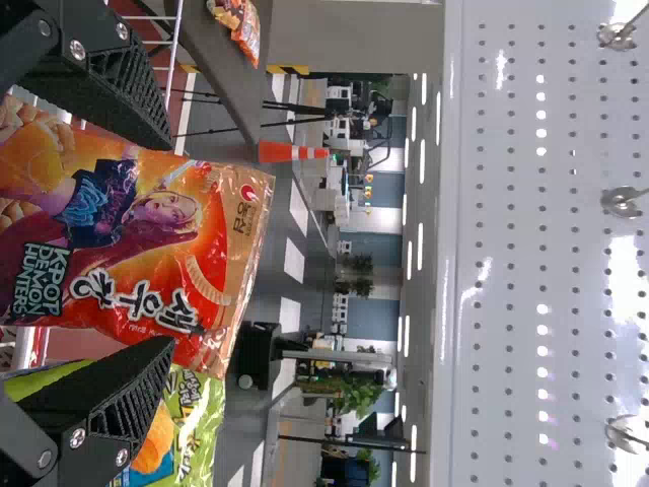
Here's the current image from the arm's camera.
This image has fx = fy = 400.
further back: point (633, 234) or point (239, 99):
point (239, 99)
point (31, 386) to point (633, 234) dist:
45 cm
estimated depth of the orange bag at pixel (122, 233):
28 cm
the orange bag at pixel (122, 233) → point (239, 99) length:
118 cm
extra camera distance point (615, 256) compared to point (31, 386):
7 cm
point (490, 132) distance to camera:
34 cm
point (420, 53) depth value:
216 cm
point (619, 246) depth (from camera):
32 cm
